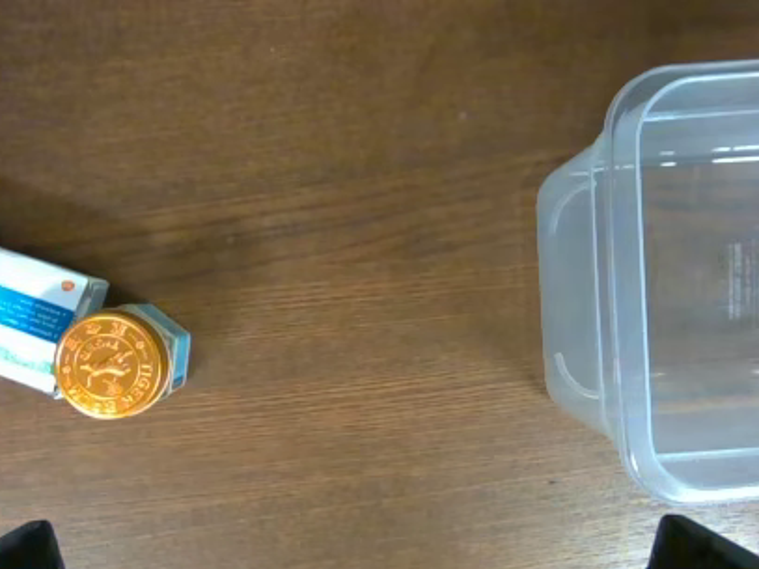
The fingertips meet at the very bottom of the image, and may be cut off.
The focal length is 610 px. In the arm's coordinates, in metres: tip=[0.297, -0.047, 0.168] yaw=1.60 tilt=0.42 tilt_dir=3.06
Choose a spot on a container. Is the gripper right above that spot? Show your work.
Container: at (746, 217)
Going straight down, the gripper lands at: (339, 398)
Gap right in the image ≈ 0.190 m
Gap up in the image ≈ 0.086 m
Image right, in the arm's axes = (cos(yaw), sin(yaw)) = (cos(1.60), sin(1.60)) = (-0.029, 1.000)
Image up, in the arm's axes = (-sin(yaw), cos(yaw)) = (-1.000, -0.029)
Move = gap right × image right + gap up × image up = 0.190 × (-0.029, 1.000) + 0.086 × (-1.000, -0.029) = (-0.092, 0.188) m
Goal = tip + move = (0.297, -0.047) + (-0.092, 0.188) = (0.205, 0.141) m
Distance to move = √((-0.092)² + 0.188²) = 0.209 m
Lined up (within 0.02 m)? 0.209 ≥ 0.02, so no
